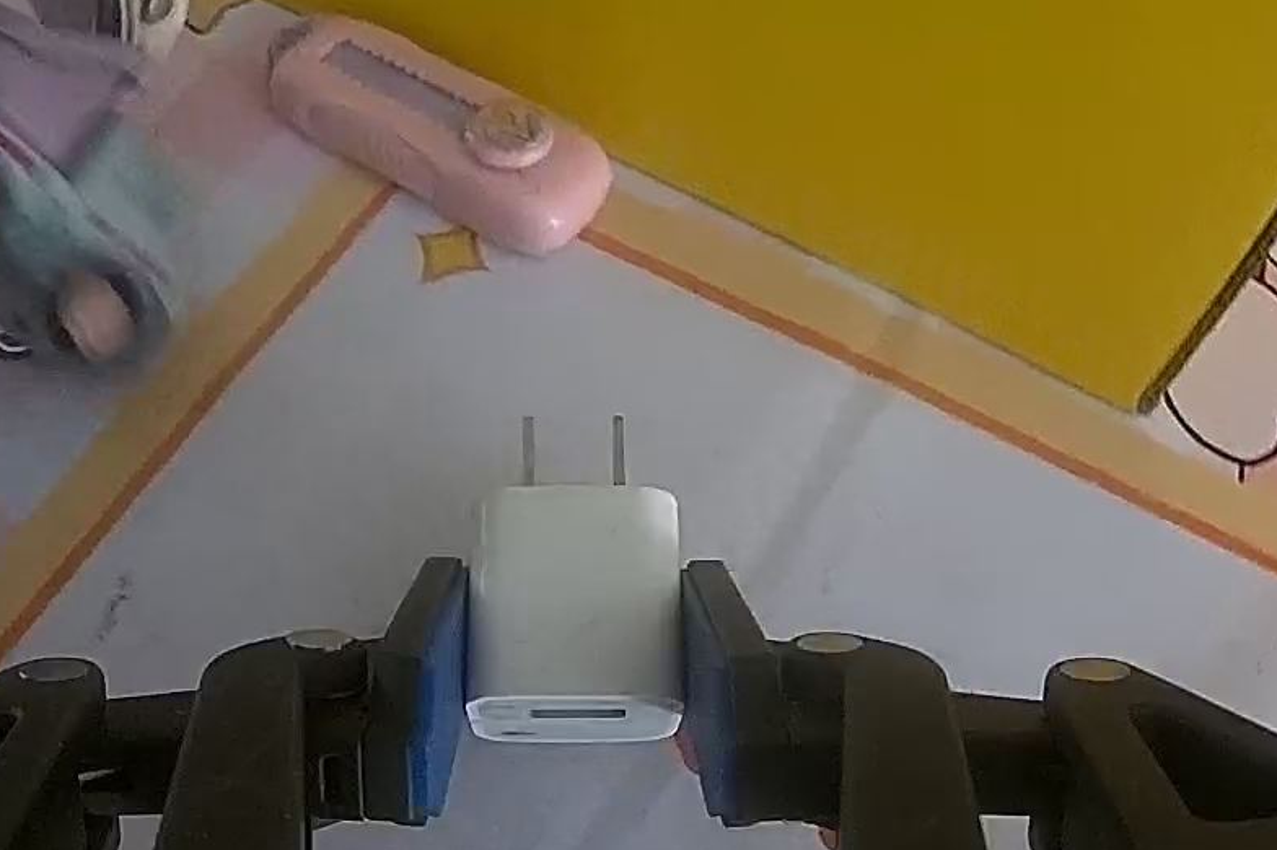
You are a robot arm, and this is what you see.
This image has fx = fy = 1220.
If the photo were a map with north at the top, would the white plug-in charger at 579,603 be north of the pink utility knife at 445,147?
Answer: no
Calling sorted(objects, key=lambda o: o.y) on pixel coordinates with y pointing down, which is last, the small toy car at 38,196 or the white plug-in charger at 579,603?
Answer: the white plug-in charger
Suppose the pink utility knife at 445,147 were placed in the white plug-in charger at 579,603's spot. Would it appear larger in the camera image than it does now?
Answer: yes
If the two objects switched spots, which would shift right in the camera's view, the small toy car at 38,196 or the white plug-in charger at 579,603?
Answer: the small toy car
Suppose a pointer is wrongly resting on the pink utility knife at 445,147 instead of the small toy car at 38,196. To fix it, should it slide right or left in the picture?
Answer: left
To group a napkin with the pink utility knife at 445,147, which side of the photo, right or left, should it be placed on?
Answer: left
